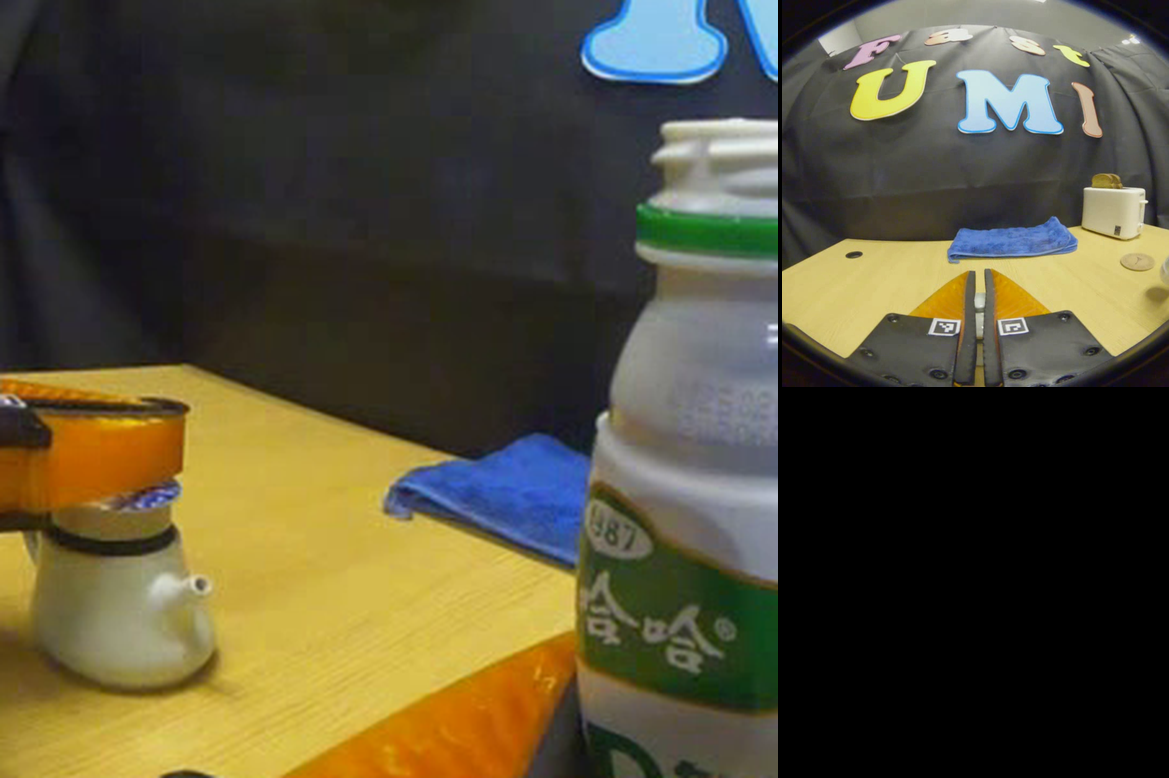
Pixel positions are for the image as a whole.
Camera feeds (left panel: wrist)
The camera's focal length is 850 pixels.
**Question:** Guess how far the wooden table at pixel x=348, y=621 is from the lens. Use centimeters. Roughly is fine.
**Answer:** The depth is 43 cm.

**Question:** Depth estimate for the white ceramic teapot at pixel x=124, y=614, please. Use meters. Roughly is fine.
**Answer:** Maybe 0.32 m.

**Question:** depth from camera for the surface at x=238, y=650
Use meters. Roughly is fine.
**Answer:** Around 0.39 m.

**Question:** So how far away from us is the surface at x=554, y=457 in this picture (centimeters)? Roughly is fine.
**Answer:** Its depth is about 65 cm.

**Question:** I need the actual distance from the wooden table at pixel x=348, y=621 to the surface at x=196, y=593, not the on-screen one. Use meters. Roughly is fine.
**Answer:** I get 0.12 m.

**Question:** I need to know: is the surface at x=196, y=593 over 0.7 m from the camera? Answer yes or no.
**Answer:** no

